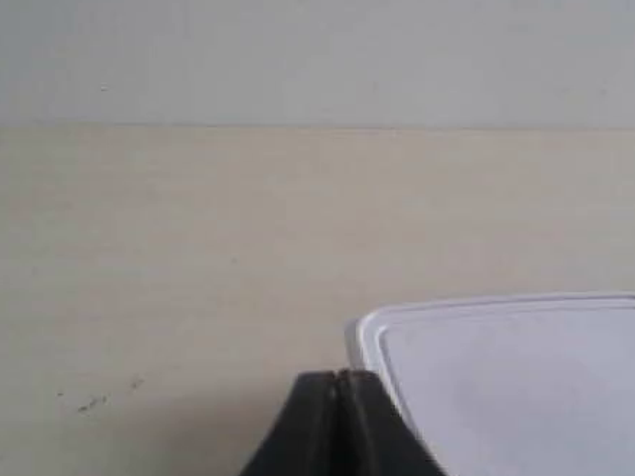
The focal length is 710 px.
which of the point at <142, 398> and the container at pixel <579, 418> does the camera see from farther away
The point at <142, 398>.
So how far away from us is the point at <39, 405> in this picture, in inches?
14.5 in.
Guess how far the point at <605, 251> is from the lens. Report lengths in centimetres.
55.3 cm.
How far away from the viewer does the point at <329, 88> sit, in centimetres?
68.7 cm.
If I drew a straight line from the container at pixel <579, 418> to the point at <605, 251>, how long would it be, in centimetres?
28.7 cm.
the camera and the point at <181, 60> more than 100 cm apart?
No.
